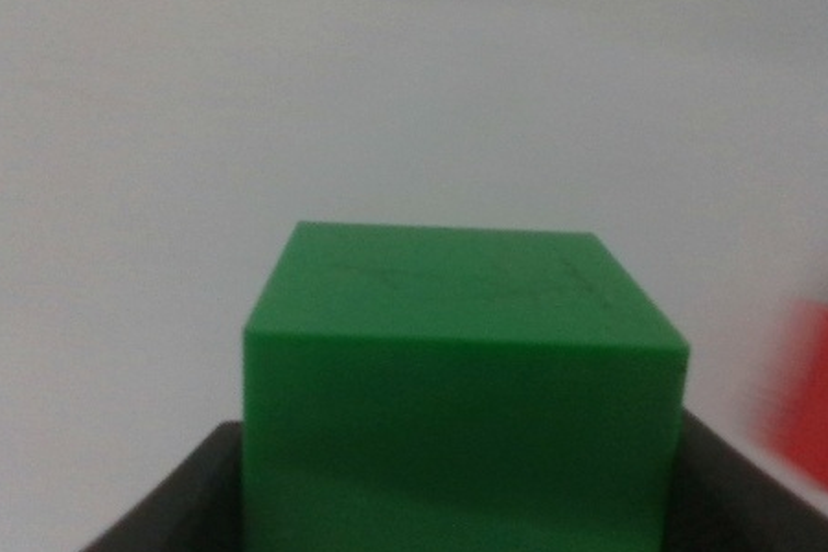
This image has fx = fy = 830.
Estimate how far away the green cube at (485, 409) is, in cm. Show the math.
True span ≈ 5.1 cm
Endpoints: (246, 406), (680, 412)
Apparent span = √((680 - 246)² + (412 - 406)²) = 434 px
Depth = focal length · true span / apparent span = 830 · 5.1 / 434 = 9.8 cm
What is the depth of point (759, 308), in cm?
26.7
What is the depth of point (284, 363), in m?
0.093
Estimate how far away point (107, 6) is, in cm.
24.5
